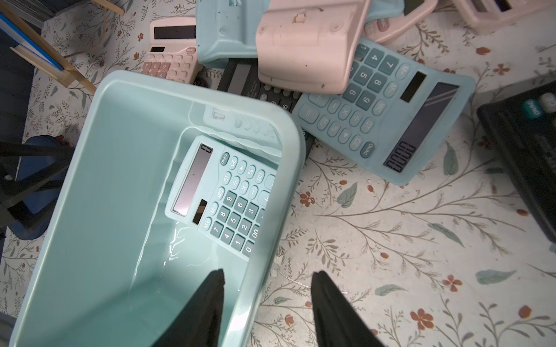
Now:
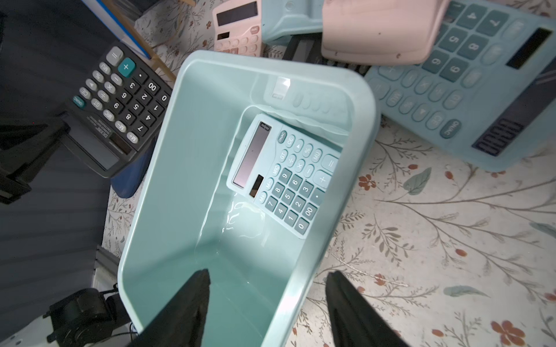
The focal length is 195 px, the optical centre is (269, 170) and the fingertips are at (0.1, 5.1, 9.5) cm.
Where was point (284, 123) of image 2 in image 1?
[226, 145]
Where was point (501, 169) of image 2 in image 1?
[404, 183]
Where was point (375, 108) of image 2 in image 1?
[299, 139]
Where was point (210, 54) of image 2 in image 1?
[133, 76]
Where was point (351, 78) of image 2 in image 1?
[277, 112]
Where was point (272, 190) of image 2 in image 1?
[217, 215]
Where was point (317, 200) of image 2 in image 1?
[262, 221]
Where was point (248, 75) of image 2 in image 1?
[179, 101]
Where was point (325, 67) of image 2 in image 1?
[253, 100]
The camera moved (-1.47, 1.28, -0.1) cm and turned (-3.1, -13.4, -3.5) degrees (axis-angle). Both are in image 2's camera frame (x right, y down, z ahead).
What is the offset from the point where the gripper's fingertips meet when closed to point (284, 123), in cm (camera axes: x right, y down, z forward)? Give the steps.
Match in image 1: (226, 145)
Lens distortion: small, but non-square pixels can throw off triangulation
Estimated depth ≈ 28.4 cm
Right of the camera ≈ 2.1 cm
Down from the camera ≈ -6.3 cm
Offset = (right, down, depth) - fingertips = (2.1, -6.3, 28.4) - (0.1, 5.1, 9.5) = (2.0, -11.4, 18.9) cm
Is that point where the fingertips would close? no
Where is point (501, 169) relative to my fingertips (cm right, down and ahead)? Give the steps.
Match in image 1: (404, 183)
Lens distortion: small
With the camera's turn undone = (404, 183) rotated by (3.1, 13.4, 3.5) degrees = (484, 186)
Shift in x = 484 - 501 = -17 px
Pixels from centre = 484 - 269 = 215 px
Depth = (focal length · move right - pixels from centre · move ahead) / shift = (195 · (-1.47) - 215 · (-0.1)) / (-17) = (-286.65 - (-21.5)) / (-17) = -265.15 / (-17) = 15.6 cm
Right of the camera = (x - centre x) · depth / focal length = (501 - 269) · 15.6 / 195 = 18.6 cm
Down from the camera = (y - centre y) · depth / focal length = (169 - 170) · 15.6 / 195 = -0.1 cm
Offset = (right, down, depth) - fingertips = (18.6, -0.1, 15.6) - (0.1, 5.1, 9.5) = (18.5, -5.2, 6.1) cm
Is that point where the fingertips would close? no
